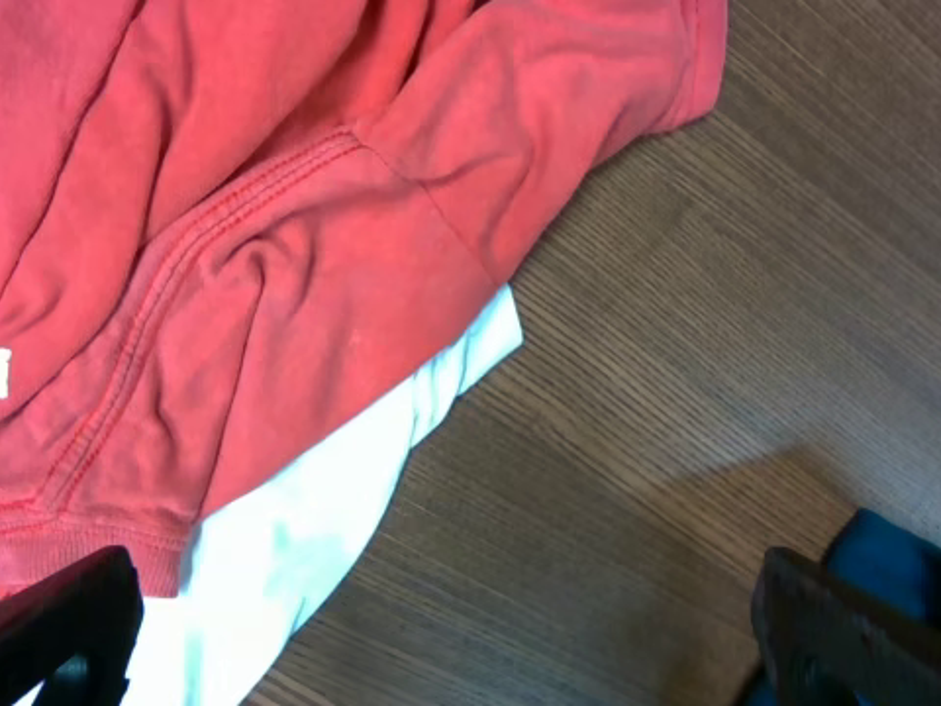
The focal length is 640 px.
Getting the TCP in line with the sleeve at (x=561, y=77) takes 3.3 cm to the right and 6.3 cm up.
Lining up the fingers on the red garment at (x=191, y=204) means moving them 7.1 cm to the left and 3.2 cm up.
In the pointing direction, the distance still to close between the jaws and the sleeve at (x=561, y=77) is 13.6 cm.
